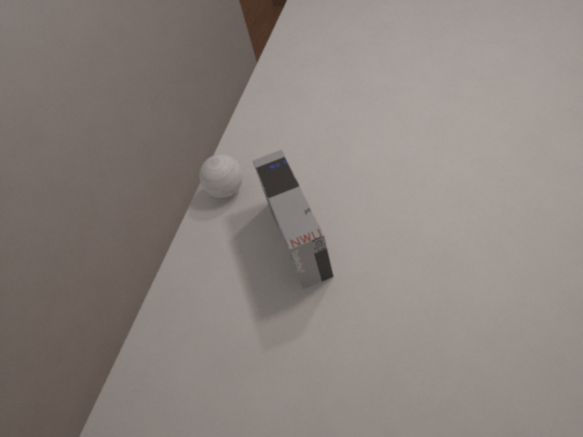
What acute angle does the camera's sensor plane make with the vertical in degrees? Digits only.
52
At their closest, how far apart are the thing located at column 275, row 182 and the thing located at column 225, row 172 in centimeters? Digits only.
4
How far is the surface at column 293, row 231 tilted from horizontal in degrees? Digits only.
0
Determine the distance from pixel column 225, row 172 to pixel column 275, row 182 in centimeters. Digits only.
10
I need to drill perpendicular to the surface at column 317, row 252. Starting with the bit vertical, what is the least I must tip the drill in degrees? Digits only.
90
